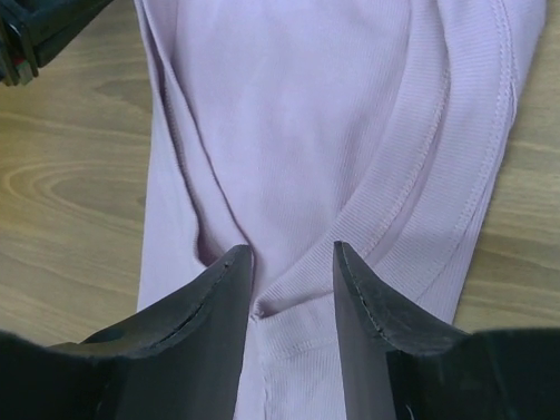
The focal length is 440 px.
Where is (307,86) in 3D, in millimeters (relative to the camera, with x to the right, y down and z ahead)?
(15, -65, 228)

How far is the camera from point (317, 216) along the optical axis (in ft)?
0.755

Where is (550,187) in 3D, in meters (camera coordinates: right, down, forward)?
(0.112, -0.009, 0.174)

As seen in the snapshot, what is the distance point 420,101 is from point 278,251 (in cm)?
10.8

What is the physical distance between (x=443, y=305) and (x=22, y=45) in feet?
0.785

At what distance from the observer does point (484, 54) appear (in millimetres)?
172

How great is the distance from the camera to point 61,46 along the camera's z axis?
253mm

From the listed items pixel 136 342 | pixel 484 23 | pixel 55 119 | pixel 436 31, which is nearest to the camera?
pixel 136 342

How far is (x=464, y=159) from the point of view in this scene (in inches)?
7.37

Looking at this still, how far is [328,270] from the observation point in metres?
0.229

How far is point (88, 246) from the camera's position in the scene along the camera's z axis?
0.328m

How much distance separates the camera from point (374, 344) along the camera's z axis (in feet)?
0.217

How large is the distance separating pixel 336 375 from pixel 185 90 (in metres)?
0.186

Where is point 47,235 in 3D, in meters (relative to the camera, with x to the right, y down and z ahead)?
(-0.181, 0.020, 0.352)

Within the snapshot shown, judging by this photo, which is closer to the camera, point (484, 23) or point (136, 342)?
point (136, 342)

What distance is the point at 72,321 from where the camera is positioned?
0.343 m

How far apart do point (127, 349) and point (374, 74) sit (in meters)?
0.181

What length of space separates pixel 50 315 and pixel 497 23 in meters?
0.363

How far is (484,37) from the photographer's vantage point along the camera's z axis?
0.170m

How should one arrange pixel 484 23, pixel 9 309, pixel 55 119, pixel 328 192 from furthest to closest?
pixel 9 309, pixel 55 119, pixel 328 192, pixel 484 23

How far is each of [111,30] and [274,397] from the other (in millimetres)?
258

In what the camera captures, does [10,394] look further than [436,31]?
No

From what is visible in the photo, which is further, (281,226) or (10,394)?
(281,226)
